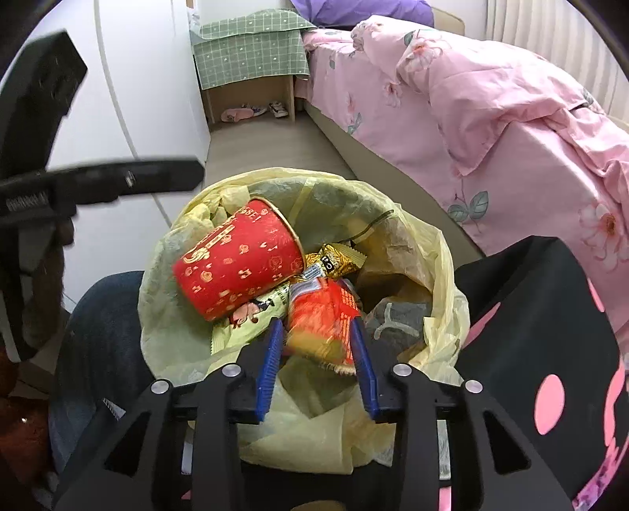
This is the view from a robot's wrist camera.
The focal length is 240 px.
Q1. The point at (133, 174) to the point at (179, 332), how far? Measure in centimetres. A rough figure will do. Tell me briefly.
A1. The estimated distance from the point at (179, 332) to the point at (133, 174) is 12 cm.

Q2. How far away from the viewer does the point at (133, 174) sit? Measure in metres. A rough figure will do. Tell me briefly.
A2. From the lens, the point at (133, 174) is about 0.08 m away.

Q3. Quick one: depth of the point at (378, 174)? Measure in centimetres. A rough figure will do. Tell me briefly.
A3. The point at (378, 174) lies at roughly 76 cm from the camera.

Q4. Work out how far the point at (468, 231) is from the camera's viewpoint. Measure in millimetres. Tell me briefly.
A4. Along the camera's viewing axis, the point at (468, 231) is 424 mm out.

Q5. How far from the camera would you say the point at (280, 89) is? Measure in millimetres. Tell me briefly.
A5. The range from the camera to the point at (280, 89) is 1394 mm.

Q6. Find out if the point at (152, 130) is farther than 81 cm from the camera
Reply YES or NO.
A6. NO.

